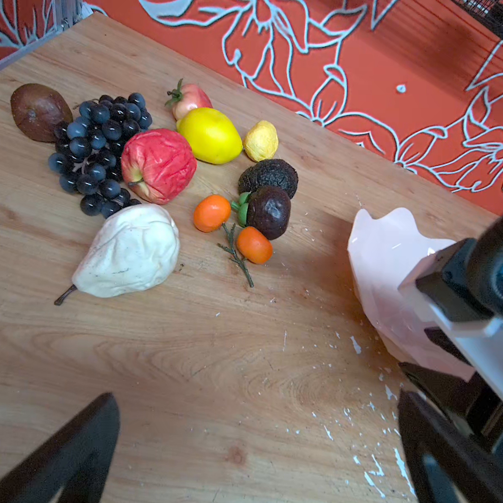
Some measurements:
Q: gripper has to go right for the wrinkled red fruit @ column 158, row 163? Write 1 for yes and 0 for no.
A: 0
Q: Determine the left-right offset of the brown fruit @ column 39, row 108 from the fingertips. (in inches)
A: 8 left
Q: In order to align with the small wrinkled lemon @ column 262, row 136, should the arm translate left or right?
A: right
